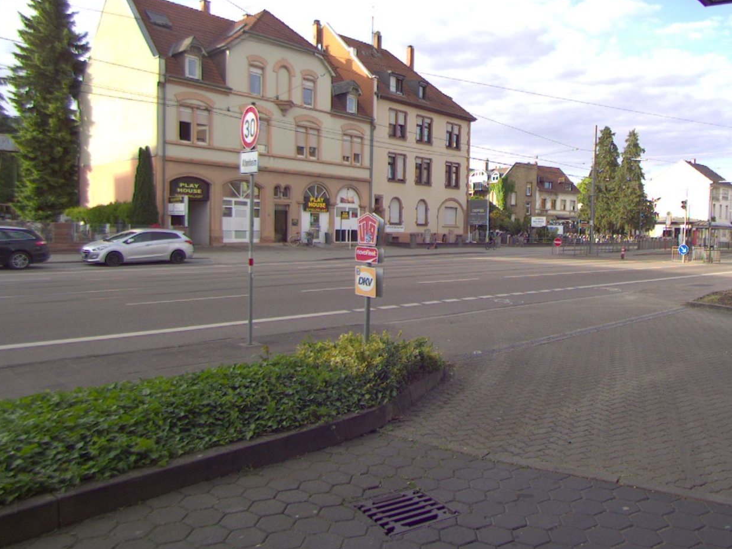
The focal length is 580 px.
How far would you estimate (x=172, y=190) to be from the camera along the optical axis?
116 ft

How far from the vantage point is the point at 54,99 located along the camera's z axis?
135 feet

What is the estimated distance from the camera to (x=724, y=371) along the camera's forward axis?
6472 mm

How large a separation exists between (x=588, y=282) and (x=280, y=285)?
32.6 feet

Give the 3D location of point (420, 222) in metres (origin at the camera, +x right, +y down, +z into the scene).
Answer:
(4.71, -4.29, 49.06)

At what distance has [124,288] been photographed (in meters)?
15.1

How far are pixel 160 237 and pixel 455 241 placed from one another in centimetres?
2656

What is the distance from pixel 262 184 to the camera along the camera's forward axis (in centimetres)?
3877

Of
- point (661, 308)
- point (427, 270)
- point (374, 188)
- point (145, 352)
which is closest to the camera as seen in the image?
point (145, 352)

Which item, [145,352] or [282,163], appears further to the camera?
[282,163]

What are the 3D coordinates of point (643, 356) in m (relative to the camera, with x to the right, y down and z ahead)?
(3.78, 1.08, 7.52)

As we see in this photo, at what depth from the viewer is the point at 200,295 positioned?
13971 mm

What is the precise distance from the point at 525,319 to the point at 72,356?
751 cm

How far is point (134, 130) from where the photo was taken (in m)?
35.9

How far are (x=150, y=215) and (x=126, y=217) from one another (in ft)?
3.90

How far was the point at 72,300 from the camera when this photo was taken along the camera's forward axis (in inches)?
512

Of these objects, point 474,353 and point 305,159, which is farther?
point 305,159

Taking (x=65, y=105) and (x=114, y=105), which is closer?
(x=114, y=105)

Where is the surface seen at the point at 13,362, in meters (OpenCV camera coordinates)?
(-4.10, 0.99, 7.50)

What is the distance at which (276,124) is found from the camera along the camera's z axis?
129ft

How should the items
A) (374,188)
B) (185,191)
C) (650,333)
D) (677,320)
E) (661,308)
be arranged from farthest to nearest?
(374,188) → (185,191) → (661,308) → (677,320) → (650,333)

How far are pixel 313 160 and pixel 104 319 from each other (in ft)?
103

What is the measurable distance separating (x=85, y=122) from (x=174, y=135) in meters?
10.8
